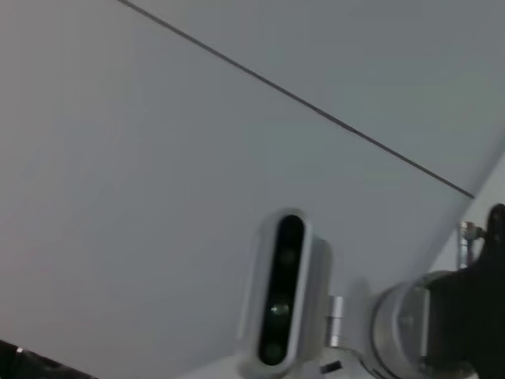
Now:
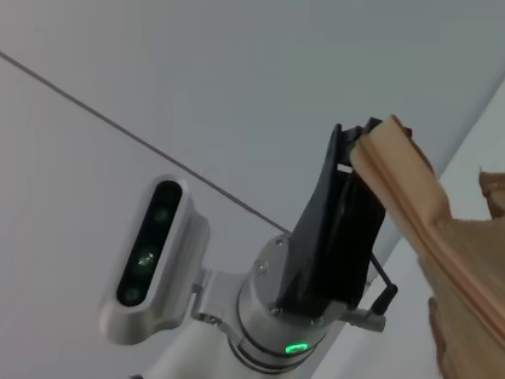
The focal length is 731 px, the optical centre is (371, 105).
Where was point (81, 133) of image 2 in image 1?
[179, 60]
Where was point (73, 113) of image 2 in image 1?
[168, 39]
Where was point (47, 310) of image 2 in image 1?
[162, 232]
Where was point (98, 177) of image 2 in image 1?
[199, 103]
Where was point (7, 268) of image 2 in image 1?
[120, 193]
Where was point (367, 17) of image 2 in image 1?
out of view
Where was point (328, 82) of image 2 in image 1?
out of view
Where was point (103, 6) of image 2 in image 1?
out of view
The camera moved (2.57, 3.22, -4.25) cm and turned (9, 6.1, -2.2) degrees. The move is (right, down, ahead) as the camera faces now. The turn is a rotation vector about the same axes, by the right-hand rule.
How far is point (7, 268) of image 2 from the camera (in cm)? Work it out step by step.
Same point in image 1: (120, 193)
Lens distortion: too large to triangulate
Depth by eye ~ 77.0 cm
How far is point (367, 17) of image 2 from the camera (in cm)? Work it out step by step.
Same point in image 1: out of view, so can't triangulate
Depth by eye ~ 84.1 cm
